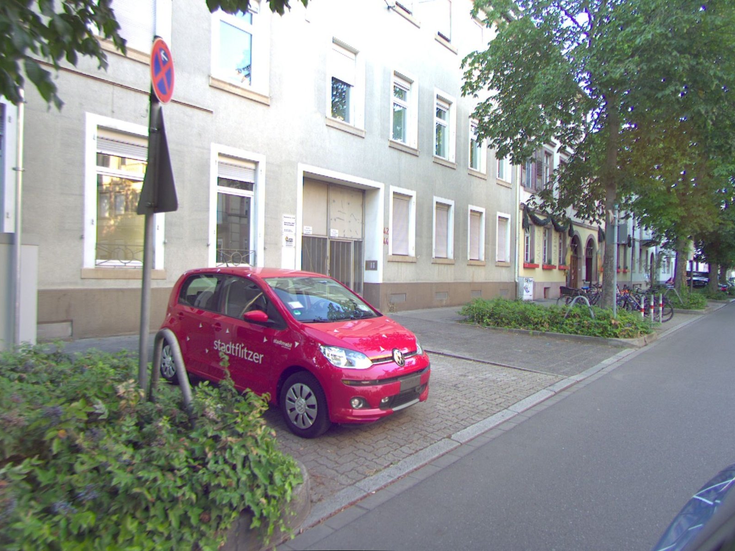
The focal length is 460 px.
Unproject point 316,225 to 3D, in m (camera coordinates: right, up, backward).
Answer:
(-1.44, 1.34, -12.68)

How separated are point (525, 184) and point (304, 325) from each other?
20126mm

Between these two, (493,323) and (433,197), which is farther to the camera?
(433,197)

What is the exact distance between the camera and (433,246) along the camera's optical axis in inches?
631

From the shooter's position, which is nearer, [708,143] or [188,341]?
[188,341]

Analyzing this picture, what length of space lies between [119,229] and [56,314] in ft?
6.08

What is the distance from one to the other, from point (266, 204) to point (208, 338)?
603 centimetres

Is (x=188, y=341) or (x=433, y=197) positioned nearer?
(x=188, y=341)

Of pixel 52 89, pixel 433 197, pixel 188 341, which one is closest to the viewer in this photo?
pixel 52 89

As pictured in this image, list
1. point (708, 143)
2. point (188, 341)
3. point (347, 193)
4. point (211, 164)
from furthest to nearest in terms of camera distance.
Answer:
point (347, 193) → point (708, 143) → point (211, 164) → point (188, 341)

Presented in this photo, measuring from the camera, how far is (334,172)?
481 inches

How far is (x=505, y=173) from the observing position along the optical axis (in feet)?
68.5

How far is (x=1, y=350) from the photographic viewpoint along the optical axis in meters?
4.72

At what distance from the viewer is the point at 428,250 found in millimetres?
15841

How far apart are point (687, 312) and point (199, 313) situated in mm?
20112

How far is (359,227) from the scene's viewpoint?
14.1m

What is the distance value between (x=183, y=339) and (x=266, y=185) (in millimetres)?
5919

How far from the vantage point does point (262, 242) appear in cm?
1057

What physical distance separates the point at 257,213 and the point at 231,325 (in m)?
6.11

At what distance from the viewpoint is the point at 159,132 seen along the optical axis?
317 cm

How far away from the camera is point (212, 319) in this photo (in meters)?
5.04

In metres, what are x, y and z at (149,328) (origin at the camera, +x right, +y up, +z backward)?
(-1.60, -0.38, -3.28)

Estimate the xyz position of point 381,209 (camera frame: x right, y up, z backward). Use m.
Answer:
(0.43, 1.94, -13.87)
